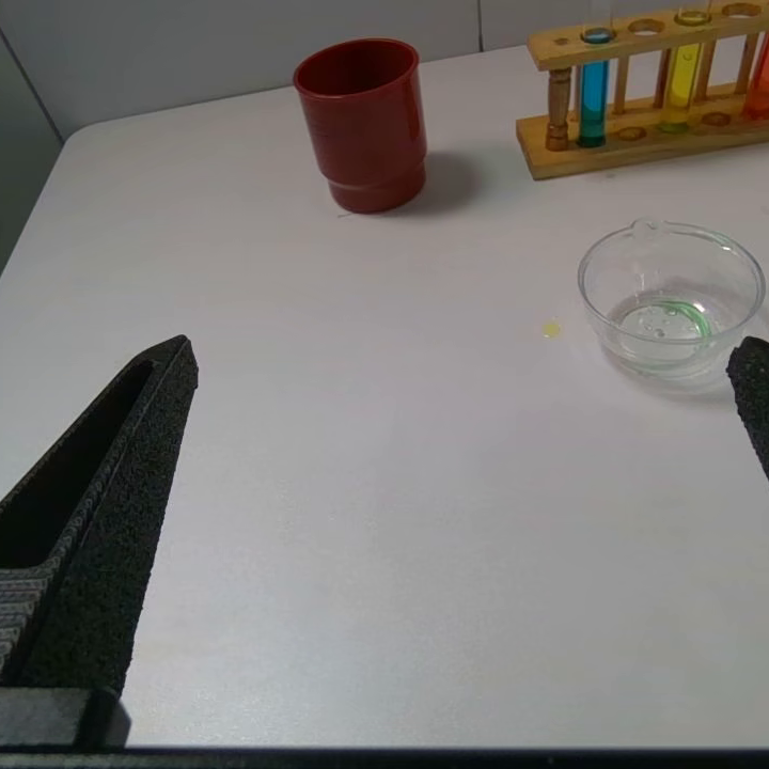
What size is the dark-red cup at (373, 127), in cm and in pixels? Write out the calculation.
Actual size: about 11.4 cm
Edge pixels: (347, 42), (397, 206)
Size in the image = sqrt((397 - 347)^2 + (206 - 42)^2) = 171 px
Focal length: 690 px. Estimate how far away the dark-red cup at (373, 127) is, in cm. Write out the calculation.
Depth = focal length * actual size / size in the image = 690 * 11.4 / 171 = 46.0 cm
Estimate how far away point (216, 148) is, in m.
0.58
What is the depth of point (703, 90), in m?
0.48
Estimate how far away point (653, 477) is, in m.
0.32
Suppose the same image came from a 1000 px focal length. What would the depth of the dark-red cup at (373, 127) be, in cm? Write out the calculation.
Depth = focal length * actual size / size in the image = 1000 * 11.4 / 171 = 66.7 cm
